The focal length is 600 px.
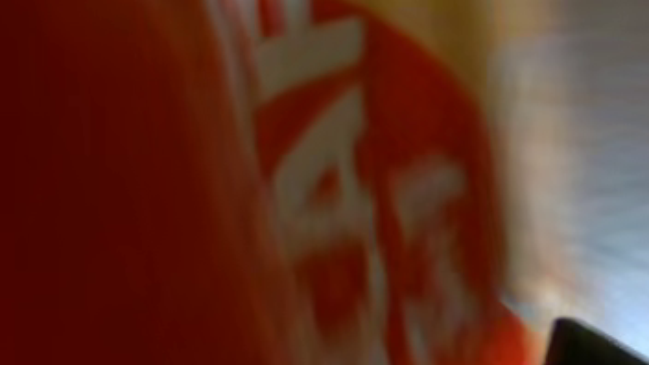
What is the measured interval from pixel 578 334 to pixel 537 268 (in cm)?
11.4

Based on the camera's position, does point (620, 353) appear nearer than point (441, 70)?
Yes

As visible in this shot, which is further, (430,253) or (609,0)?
(430,253)

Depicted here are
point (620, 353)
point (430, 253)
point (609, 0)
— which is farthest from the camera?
point (430, 253)

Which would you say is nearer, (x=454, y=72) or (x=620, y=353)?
(x=620, y=353)

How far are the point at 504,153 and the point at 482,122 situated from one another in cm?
1.2

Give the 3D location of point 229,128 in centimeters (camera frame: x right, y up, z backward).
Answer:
(-3.1, 1.7, -19.0)

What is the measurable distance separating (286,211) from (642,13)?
0.387 ft

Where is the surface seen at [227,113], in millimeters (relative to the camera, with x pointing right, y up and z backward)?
(-31, 22, -189)

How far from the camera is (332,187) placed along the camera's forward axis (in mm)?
198

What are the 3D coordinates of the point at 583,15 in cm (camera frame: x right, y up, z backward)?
(7.3, 4.8, -17.7)

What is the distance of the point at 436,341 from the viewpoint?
21.2cm

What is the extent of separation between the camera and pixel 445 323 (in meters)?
0.21

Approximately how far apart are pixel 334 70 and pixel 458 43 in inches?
1.48

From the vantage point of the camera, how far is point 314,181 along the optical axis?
0.20 m

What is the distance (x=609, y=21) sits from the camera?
0.579 feet

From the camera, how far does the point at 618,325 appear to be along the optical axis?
203 millimetres

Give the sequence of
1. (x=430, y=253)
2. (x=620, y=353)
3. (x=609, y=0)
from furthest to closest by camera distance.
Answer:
(x=430, y=253), (x=609, y=0), (x=620, y=353)

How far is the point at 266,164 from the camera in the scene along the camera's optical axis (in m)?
0.20

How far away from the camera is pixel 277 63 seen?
0.615 feet

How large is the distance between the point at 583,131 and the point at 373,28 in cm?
6.9

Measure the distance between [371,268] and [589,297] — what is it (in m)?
0.07

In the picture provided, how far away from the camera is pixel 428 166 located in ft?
0.64
